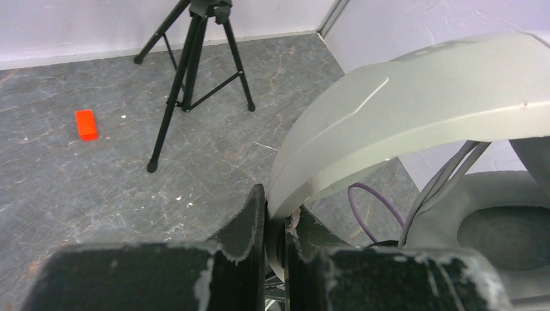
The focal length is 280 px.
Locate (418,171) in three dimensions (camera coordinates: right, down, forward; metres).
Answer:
(0.403, 0.044, 0.811)

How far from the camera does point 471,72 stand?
7.1 cm

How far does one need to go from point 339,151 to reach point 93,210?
1.744ft

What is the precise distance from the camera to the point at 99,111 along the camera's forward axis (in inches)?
21.69

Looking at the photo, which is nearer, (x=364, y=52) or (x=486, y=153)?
(x=486, y=153)

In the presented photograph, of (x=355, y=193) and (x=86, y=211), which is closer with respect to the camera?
(x=86, y=211)

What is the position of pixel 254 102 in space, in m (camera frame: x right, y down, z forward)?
(-0.062, -0.134, 0.702)

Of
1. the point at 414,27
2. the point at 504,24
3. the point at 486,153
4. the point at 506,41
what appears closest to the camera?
the point at 506,41

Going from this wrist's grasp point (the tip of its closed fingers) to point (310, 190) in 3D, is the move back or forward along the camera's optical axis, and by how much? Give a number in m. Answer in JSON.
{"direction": "back", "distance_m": 0.061}

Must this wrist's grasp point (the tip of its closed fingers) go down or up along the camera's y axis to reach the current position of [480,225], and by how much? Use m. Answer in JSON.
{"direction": "down", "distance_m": 0.026}

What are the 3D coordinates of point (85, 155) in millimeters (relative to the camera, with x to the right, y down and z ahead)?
(-356, -2, 510)

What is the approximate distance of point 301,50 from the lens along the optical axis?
847 mm

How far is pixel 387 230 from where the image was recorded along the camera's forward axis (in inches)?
27.45

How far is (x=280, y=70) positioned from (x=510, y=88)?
2.467ft

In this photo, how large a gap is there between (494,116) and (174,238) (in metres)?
0.53

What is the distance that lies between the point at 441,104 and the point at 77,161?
0.59m

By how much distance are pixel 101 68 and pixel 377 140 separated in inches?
26.69

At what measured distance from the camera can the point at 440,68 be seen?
76 mm

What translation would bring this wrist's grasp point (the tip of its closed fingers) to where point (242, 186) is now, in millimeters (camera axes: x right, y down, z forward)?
(-76, 47, 451)

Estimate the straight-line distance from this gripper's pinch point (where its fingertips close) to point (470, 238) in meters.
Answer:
0.13

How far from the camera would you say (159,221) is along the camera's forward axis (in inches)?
20.18

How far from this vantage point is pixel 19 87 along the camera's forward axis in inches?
20.22

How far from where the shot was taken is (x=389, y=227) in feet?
2.31

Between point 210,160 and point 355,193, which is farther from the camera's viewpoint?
point 355,193

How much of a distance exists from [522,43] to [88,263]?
0.342ft

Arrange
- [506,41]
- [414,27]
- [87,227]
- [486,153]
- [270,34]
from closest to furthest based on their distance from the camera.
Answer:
[506,41] < [87,227] < [486,153] < [414,27] < [270,34]

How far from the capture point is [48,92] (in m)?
0.53
